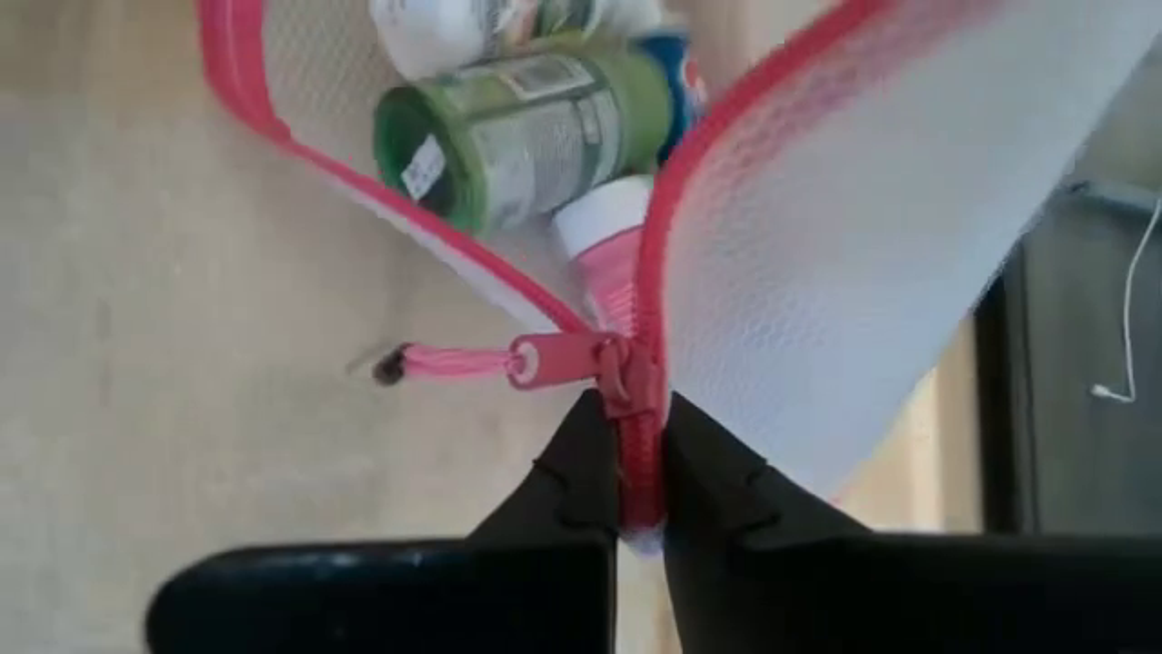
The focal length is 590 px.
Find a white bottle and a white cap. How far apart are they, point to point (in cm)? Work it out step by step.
White bottle: pixel (442, 35), depth ≈ 17.7 cm
White cap: pixel (607, 211), depth ≈ 18.6 cm
Gap in the image plane ≈ 7.3 cm
Depth gap = 18.6 − 17.7 = 0.9 cm
Total distance = √(gap in the image plane² + depth gap²) = √(7.3² + 0.9²) = 7.4 cm
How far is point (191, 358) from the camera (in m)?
0.179
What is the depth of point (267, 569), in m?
0.034
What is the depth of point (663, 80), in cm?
19.5
